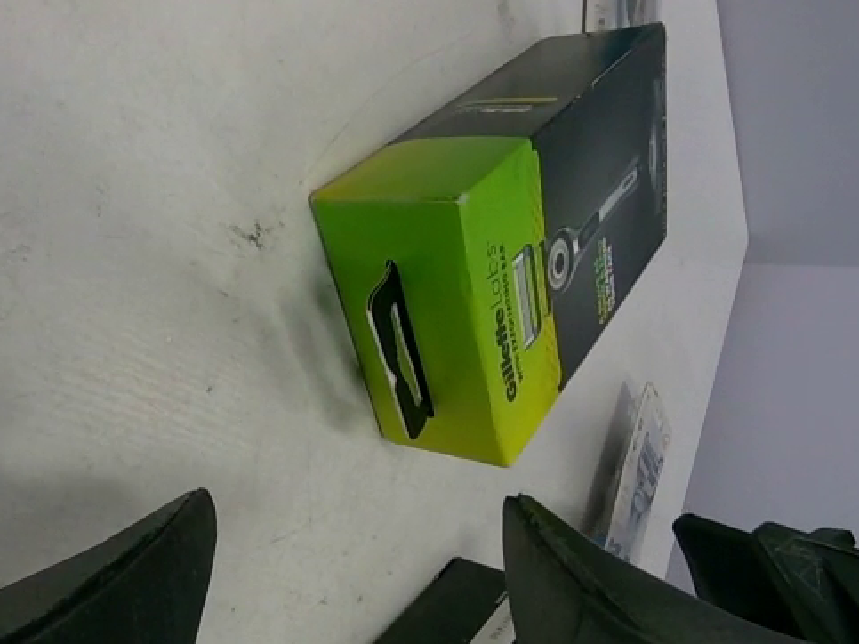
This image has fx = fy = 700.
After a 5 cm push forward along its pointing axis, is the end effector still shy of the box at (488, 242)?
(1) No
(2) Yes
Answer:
(2) Yes
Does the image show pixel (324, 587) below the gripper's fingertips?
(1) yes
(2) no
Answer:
(1) yes
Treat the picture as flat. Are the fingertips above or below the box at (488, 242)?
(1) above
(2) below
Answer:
(2) below
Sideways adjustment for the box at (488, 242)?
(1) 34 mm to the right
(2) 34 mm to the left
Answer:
(1) 34 mm to the right
